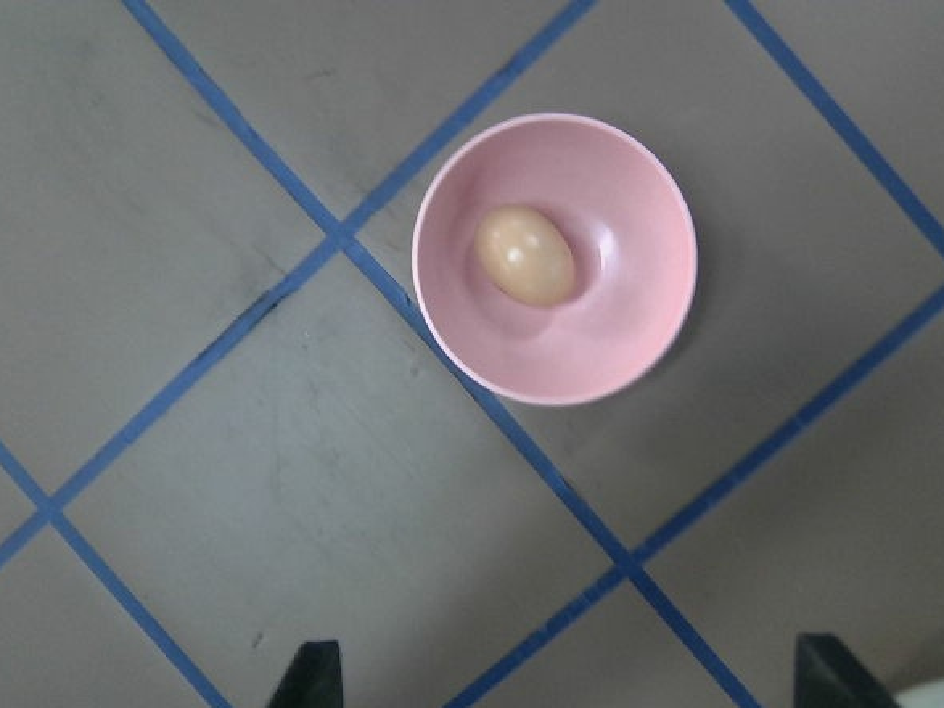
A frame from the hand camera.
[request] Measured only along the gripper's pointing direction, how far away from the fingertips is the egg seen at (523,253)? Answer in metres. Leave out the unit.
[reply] 0.224
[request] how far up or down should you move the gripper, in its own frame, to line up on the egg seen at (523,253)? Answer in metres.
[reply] 0.102 up
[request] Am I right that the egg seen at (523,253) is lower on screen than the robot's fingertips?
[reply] no
